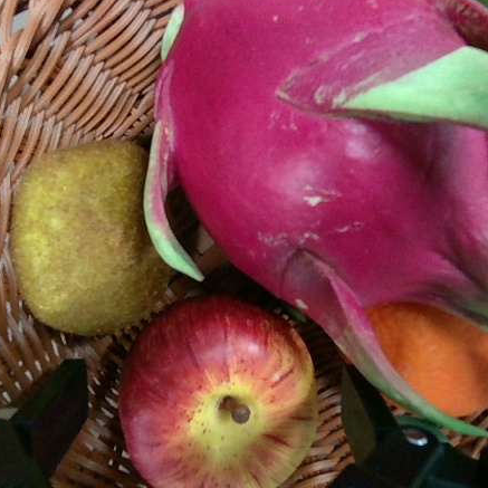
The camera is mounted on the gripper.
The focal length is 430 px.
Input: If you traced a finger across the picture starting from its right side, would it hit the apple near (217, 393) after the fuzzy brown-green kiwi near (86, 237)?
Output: no
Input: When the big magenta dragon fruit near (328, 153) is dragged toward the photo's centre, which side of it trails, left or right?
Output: right
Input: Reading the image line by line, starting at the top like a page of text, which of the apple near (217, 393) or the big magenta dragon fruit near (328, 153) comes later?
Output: the apple
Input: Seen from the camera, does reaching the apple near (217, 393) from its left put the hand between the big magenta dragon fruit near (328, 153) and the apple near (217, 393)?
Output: no
